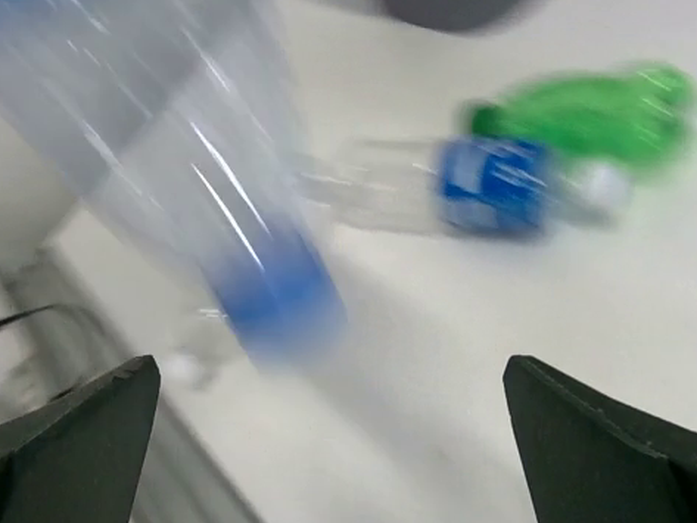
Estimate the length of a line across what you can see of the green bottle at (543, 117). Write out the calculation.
Actual span ≈ 15.8 cm
Endpoints: (466, 117), (687, 117)
Span in the image = 687 - 466 = 221 px
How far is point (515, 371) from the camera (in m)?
0.14
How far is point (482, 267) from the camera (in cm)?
41.8
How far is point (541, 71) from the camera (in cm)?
48.0
